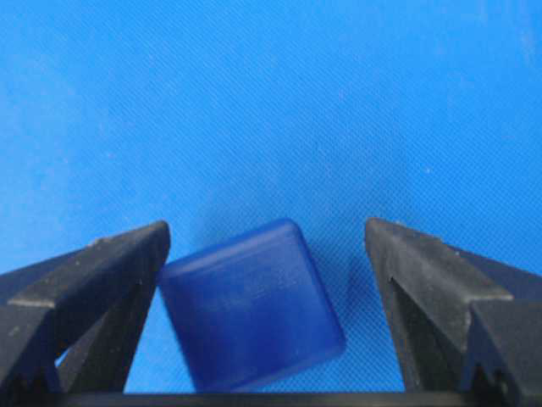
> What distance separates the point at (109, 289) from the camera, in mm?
around 115 millimetres
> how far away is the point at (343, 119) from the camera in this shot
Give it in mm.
around 189 millimetres
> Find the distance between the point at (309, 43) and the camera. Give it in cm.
around 19.5 centimetres
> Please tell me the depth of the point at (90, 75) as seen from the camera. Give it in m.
around 0.197 metres
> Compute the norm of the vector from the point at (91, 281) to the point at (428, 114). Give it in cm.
around 13.0 centimetres
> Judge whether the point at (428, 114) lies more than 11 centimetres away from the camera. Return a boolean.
true
